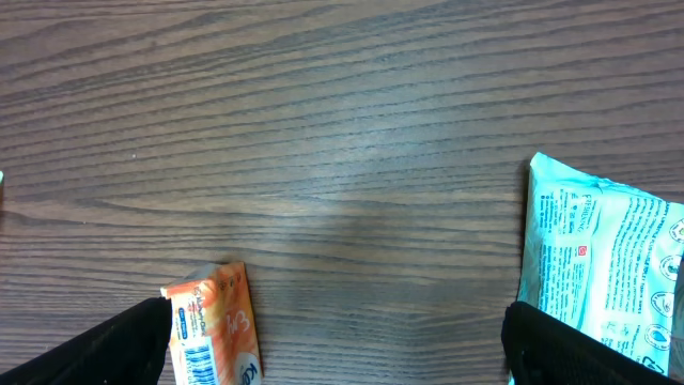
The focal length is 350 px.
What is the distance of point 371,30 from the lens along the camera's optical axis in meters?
0.21

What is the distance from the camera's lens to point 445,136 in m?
0.21

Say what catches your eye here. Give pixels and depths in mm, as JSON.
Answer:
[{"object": "teal packet", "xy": [604, 267], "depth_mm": 177}]

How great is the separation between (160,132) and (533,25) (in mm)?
242

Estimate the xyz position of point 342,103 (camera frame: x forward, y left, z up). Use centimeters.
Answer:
(21.5, -0.2, 5.4)

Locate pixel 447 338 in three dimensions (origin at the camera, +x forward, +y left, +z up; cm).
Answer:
(20.6, -6.5, -8.8)

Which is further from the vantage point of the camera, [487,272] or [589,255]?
[487,272]

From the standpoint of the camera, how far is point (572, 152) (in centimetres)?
20.5

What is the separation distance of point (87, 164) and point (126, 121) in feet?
0.13

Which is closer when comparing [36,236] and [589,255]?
[589,255]

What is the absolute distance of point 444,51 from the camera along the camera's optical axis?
0.21m

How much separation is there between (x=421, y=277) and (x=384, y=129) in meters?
0.09

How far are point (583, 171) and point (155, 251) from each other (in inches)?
10.49

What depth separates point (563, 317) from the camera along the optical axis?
180 millimetres

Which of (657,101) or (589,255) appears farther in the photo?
(657,101)

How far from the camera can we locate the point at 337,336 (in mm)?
210

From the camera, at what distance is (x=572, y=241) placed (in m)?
0.18

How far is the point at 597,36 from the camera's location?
20.6 centimetres
